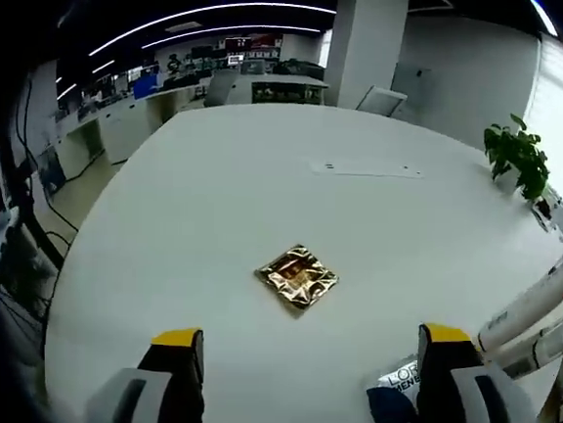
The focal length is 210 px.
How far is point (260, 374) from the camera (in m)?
0.139
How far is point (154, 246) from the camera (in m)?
0.208
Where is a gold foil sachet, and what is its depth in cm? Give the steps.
Pixel: (296, 274)
Edges: (279, 257), (319, 298)
Span in the image = √((319 - 279)² + (298 - 257)²) = 57 px
Physical span ≈ 6.1 cm
Depth = focal length × physical span / span in the image = 210 × 6.1 / 57 = 22.5 cm
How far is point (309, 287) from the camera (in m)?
0.204
